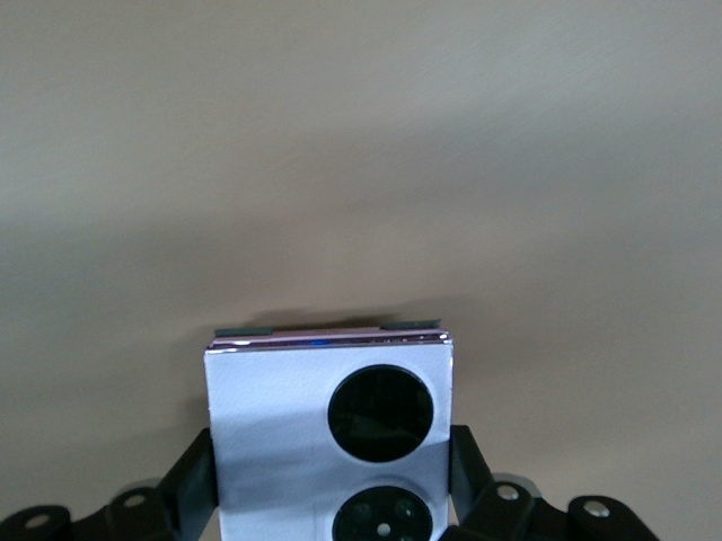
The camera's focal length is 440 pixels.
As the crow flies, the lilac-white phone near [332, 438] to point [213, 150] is 9.6 centimeters.
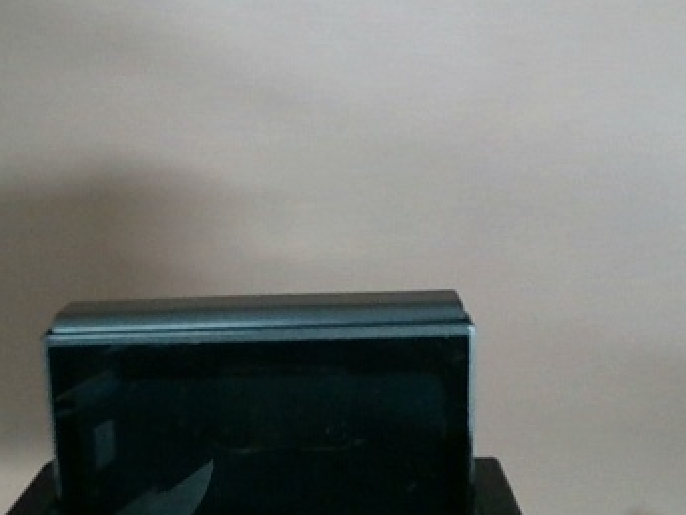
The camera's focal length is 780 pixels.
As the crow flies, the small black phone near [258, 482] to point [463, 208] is 14.9 centimeters.
